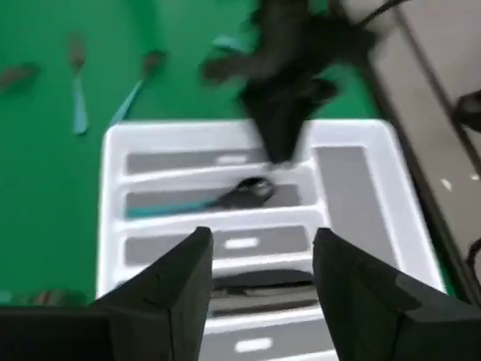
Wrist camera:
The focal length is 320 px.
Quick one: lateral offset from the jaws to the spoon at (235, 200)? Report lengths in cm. 0.7 centimetres to the left
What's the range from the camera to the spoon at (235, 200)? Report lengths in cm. 41.7 centimetres
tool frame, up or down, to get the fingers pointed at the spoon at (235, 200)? down
